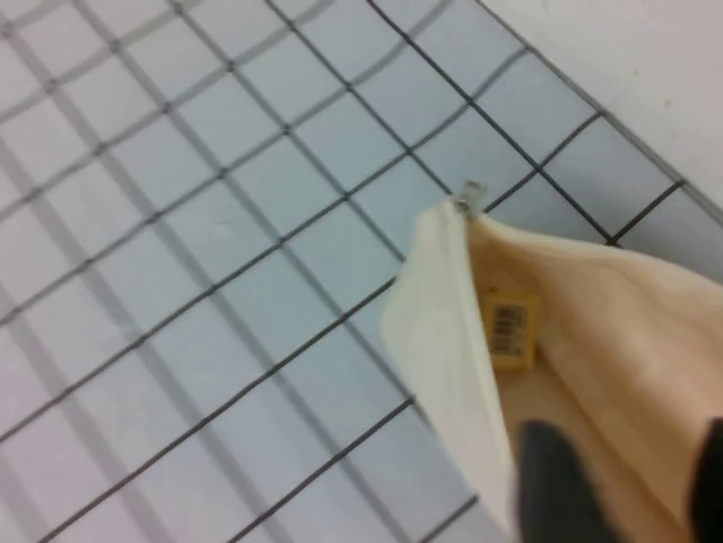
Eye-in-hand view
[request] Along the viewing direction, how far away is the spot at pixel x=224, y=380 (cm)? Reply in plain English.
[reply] From where the picture was taken, the spot at pixel x=224, y=380 is about 33.6 cm away.
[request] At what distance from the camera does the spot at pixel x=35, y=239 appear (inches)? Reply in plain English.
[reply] Relative to the camera, the spot at pixel x=35, y=239 sits at a depth of 14.8 in.
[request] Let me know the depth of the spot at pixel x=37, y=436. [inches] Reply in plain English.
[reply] The camera sees the spot at pixel x=37, y=436 at a depth of 13.6 in.
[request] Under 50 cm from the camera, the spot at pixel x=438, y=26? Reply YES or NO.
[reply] YES.
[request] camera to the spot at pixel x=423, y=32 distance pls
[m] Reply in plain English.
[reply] From the lens, the spot at pixel x=423, y=32 is about 0.397 m away.
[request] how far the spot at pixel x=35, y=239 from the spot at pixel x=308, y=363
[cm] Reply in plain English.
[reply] A string stretched from the spot at pixel x=35, y=239 to the spot at pixel x=308, y=363 would measure 16.8 cm.
